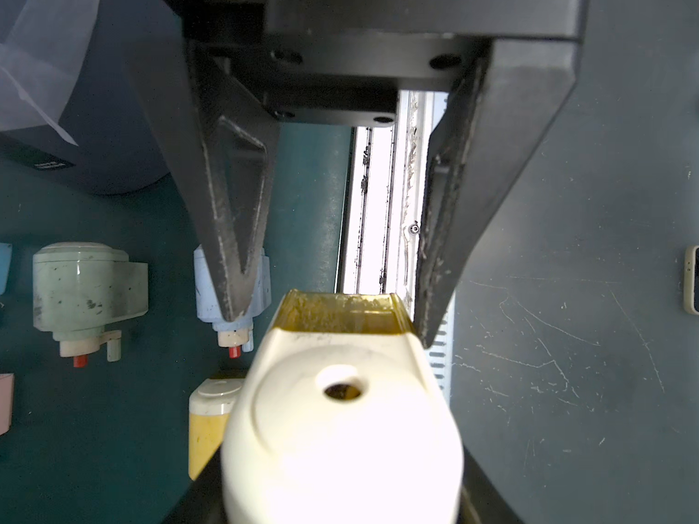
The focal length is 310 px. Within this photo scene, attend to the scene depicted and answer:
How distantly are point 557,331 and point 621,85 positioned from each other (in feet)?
0.997

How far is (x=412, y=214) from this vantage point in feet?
1.162

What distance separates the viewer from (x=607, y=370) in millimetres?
373

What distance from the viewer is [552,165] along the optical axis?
37.9 cm

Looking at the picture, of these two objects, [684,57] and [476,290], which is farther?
[684,57]

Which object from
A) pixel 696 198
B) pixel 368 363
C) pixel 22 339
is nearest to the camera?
pixel 368 363

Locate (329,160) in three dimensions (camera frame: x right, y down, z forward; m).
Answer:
(-0.024, -0.109, 0.349)

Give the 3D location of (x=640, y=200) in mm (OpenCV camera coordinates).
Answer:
(356, -72, 392)

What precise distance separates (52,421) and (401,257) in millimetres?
384

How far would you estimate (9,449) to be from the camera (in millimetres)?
292

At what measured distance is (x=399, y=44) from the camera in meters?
0.070

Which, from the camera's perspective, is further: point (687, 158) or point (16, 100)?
point (687, 158)

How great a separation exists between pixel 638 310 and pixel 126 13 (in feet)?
1.811

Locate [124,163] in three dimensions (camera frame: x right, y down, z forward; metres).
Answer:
(-0.194, -0.079, 0.256)

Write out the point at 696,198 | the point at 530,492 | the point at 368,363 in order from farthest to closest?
the point at 696,198 > the point at 530,492 > the point at 368,363

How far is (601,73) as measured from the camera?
0.394m

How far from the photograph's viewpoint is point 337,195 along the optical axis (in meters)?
0.348

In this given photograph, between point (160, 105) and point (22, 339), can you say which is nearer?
point (160, 105)

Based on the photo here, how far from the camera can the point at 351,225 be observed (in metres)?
0.348

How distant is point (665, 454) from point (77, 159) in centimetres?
64.9

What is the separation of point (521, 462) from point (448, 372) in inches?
4.77

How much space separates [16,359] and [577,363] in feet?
1.949

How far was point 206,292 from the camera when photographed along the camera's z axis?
0.244 m
